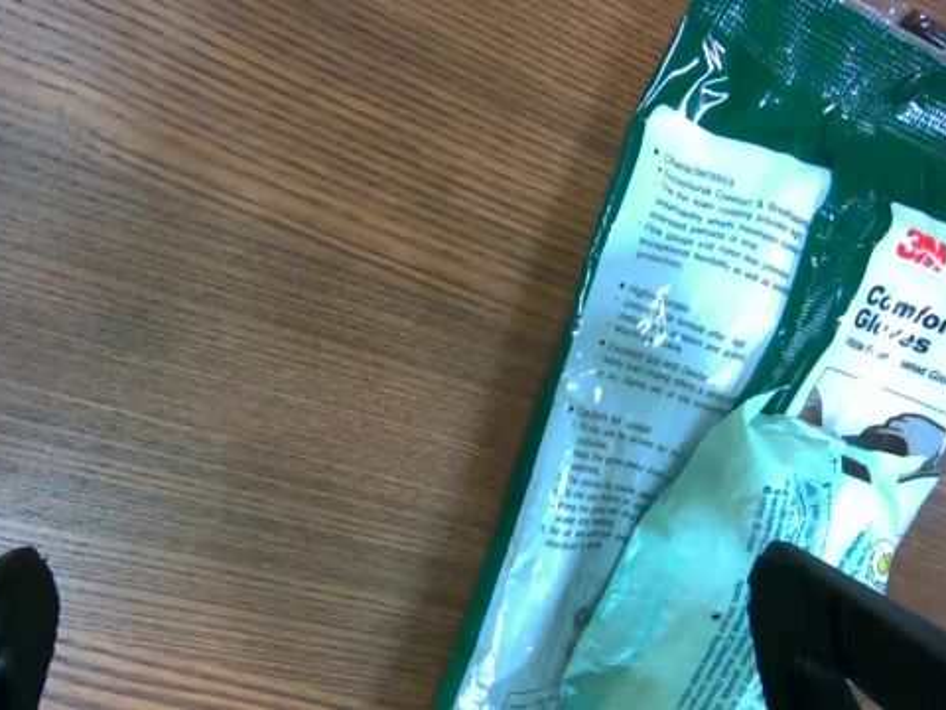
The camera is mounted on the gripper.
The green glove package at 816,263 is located 5.5 inches from the end effector's fingertips.
